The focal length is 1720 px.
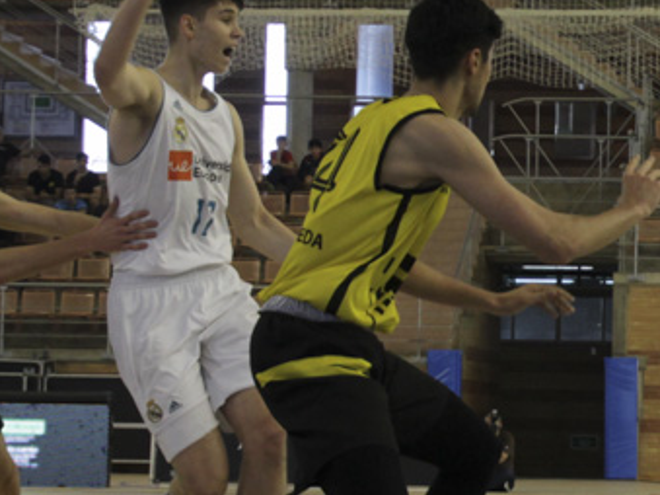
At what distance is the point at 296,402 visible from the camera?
4.23 m

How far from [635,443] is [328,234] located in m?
17.2

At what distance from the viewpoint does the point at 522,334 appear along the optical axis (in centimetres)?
2694

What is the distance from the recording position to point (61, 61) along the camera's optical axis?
29154 millimetres

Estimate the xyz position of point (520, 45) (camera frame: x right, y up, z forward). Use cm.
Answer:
(254, 270, 2291)

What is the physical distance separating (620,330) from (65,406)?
24.4ft

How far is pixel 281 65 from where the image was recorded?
26117 mm

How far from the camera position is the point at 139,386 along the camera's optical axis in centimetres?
546

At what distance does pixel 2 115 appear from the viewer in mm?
30062

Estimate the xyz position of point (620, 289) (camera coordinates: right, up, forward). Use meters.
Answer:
(3.66, -0.54, 21.59)

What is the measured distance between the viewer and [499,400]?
2533 cm

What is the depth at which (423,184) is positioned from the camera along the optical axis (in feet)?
14.0

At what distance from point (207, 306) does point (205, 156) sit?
0.47 metres

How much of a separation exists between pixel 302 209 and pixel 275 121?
248 inches

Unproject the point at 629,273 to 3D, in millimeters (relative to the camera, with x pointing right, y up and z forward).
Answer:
(3827, -344, 21823)

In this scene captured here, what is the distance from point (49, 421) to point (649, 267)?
8.31 m

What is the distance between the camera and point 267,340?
435 cm

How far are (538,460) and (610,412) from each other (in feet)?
14.5
